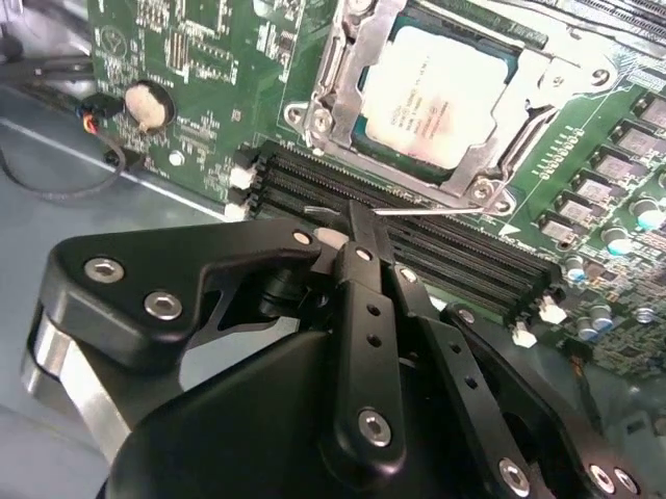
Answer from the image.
The distance between the lens and the cpu @ (437, 96) is 5.7 inches.
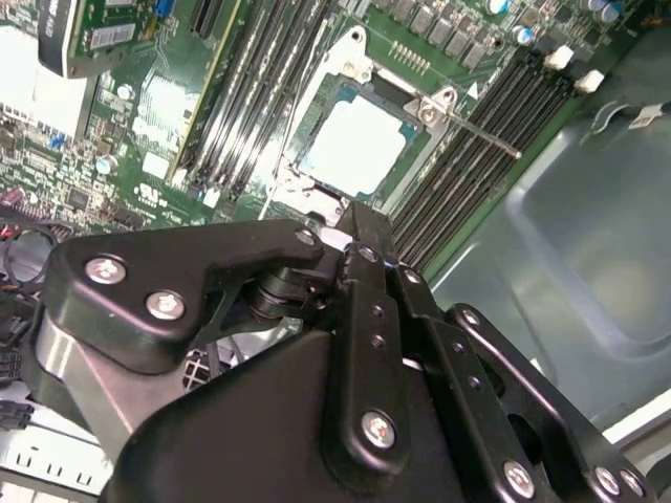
The distance between the lens and the point at (123, 71) is 8.5 inches.
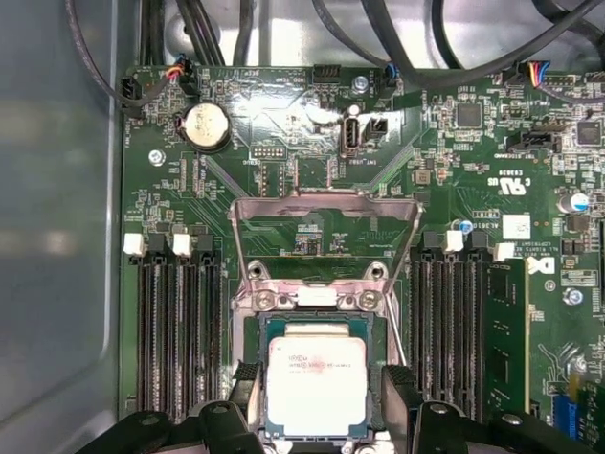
The distance between the lens and the green memory stick @ (507, 333) is 6.1 inches.
